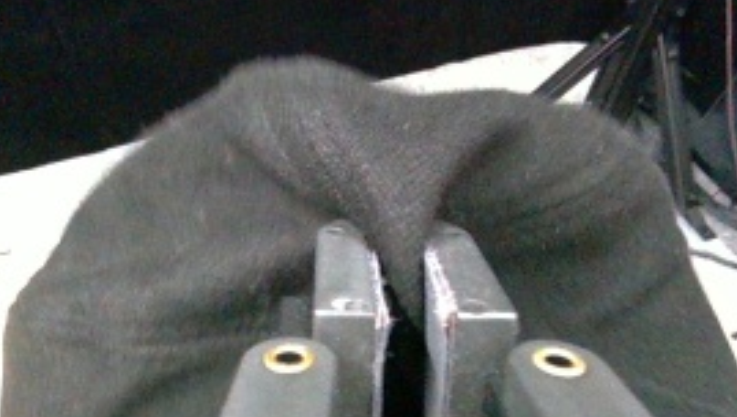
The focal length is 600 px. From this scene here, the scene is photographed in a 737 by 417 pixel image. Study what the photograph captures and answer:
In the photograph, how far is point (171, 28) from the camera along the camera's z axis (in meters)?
1.037

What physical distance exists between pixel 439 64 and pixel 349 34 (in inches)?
9.88

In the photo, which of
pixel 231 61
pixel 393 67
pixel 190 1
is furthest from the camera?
pixel 393 67

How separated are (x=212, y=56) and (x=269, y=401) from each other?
112.5 centimetres

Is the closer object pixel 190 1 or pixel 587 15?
pixel 190 1

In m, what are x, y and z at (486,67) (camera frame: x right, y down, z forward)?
(0.268, -0.325, 1.400)

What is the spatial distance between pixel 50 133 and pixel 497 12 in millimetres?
941

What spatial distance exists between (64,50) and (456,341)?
1096mm

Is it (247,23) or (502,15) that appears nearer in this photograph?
(247,23)

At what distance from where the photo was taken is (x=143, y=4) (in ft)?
3.231

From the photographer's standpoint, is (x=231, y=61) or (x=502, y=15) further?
(x=502, y=15)

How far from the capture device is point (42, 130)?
1.087m

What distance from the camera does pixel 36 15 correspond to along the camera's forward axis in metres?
0.928

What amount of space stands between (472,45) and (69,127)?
0.861m

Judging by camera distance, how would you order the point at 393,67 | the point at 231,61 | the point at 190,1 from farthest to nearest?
the point at 393,67 → the point at 231,61 → the point at 190,1

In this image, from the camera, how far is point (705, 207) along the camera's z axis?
4.603ft

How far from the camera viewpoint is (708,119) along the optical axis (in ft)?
4.418

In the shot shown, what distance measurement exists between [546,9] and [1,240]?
121.9 cm

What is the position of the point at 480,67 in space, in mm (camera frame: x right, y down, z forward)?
(256, -325, 1399)

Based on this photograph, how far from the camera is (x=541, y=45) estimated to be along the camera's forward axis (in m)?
1.424

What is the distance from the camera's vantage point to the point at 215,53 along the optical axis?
1108mm

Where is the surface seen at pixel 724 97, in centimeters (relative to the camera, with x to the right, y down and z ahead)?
(74.3, -23.2, 129.9)

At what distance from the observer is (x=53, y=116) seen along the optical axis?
1.073 metres
